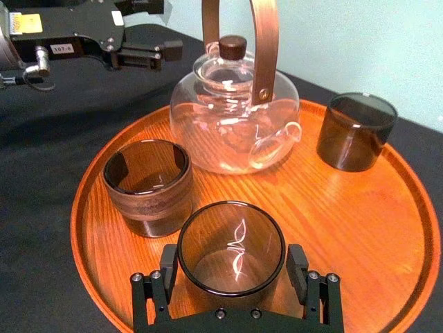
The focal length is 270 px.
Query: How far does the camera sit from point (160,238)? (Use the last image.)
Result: approximately 23.6 cm
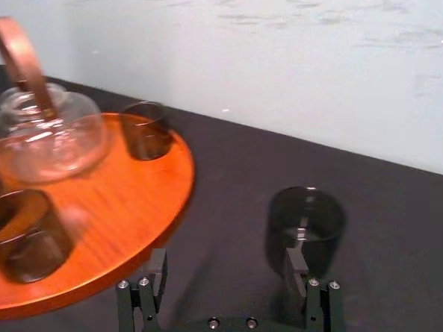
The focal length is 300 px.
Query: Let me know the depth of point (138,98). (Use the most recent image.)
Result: approximately 58.5 cm
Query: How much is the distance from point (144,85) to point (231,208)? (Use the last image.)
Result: approximately 34.6 cm
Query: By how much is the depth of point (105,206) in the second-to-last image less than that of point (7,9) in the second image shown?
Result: 38.1 cm
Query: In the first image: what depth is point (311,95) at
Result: approximately 42.3 cm
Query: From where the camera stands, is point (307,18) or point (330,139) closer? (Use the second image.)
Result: point (307,18)
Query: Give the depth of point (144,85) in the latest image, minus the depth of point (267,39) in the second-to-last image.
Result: 36.8 cm
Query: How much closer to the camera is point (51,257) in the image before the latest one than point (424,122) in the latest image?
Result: 14.0 cm
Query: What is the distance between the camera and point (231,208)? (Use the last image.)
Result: approximately 33.7 cm
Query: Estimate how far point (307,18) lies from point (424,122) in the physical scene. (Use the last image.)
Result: approximately 19.6 cm
